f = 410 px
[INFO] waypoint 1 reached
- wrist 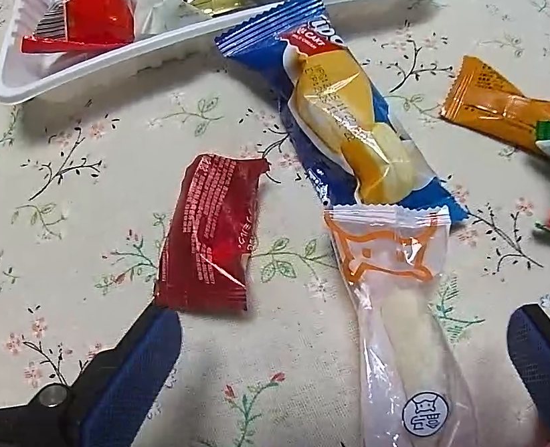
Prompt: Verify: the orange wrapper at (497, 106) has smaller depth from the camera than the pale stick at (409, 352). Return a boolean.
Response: false

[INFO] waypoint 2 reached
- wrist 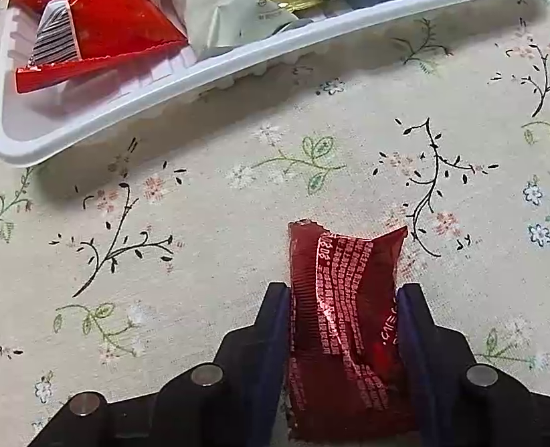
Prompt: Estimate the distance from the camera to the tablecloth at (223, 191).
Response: Along the camera's viewing axis, the tablecloth at (223, 191) is 15.2 cm out.

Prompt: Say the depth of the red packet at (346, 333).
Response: Seen from the camera, the red packet at (346, 333) lies at a depth of 11.2 cm.

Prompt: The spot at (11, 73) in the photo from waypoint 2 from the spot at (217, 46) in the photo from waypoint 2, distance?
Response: Taking depth into account, the spot at (11, 73) in the photo from waypoint 2 and the spot at (217, 46) in the photo from waypoint 2 are 9.9 cm apart.

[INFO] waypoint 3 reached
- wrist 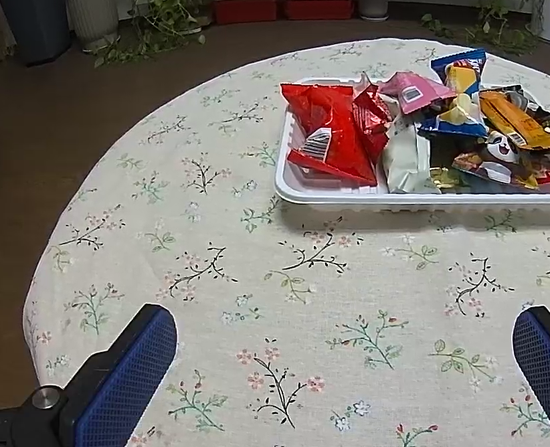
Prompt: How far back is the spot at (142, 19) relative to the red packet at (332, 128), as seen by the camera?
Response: Seen from the camera, the spot at (142, 19) lies further off than the red packet at (332, 128) by about 164.9 cm.

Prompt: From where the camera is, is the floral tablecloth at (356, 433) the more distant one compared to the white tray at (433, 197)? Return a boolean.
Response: false

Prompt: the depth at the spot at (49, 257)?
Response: The camera sees the spot at (49, 257) at a depth of 27.5 cm.

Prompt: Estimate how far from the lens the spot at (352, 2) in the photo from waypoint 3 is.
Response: The z-distance from the camera to the spot at (352, 2) in the photo from waypoint 3 is 183.7 cm.

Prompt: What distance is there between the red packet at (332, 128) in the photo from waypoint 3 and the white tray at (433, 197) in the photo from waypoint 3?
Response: Taking depth into account, the red packet at (332, 128) in the photo from waypoint 3 and the white tray at (433, 197) in the photo from waypoint 3 are 9.1 cm apart.

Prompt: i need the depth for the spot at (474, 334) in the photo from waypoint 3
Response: The spot at (474, 334) in the photo from waypoint 3 sits 20.3 cm from the camera.

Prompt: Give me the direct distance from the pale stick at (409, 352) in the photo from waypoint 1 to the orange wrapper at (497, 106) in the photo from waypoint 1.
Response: Measured in 3D, the distance from the pale stick at (409, 352) in the photo from waypoint 1 to the orange wrapper at (497, 106) in the photo from waypoint 1 is 13.6 cm.

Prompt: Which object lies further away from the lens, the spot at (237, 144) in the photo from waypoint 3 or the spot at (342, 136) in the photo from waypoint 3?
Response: In terms of distance to the camera, between the spot at (237, 144) in the photo from waypoint 3 and the spot at (342, 136) in the photo from waypoint 3 the larger belongs to the spot at (237, 144) in the photo from waypoint 3.

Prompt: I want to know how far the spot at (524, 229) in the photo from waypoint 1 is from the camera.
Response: The camera sees the spot at (524, 229) in the photo from waypoint 1 at a depth of 16.6 cm.

